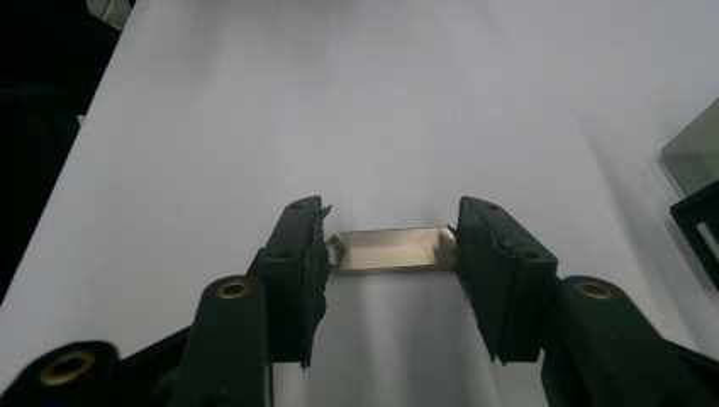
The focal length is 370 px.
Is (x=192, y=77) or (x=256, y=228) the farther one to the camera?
(x=192, y=77)

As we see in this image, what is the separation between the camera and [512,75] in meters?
0.153

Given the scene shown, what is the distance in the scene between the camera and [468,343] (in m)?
0.099

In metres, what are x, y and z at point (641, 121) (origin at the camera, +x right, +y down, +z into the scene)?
(0.108, -0.031, 0.140)

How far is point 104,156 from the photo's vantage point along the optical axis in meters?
0.131

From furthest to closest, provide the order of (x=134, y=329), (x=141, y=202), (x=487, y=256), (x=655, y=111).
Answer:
(x=655, y=111) > (x=141, y=202) > (x=134, y=329) > (x=487, y=256)

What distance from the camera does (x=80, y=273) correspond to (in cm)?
10.9

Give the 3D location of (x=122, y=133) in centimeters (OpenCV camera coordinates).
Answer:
(-8.8, -2.6, 13.6)

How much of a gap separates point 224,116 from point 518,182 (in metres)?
0.110

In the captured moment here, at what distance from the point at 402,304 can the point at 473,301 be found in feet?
0.064

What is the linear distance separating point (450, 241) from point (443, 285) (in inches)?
0.66

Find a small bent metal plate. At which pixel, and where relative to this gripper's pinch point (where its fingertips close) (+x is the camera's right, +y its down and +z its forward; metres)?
[390, 250], offset (0.001, 0.007, -0.003)

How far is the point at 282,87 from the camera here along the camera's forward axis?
14.8cm

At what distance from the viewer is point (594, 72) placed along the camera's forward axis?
6.07 inches

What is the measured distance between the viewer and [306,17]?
0.172 metres

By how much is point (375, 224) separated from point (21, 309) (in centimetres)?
10.4

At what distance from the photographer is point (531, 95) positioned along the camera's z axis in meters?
0.147

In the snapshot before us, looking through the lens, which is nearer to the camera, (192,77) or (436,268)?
(436,268)
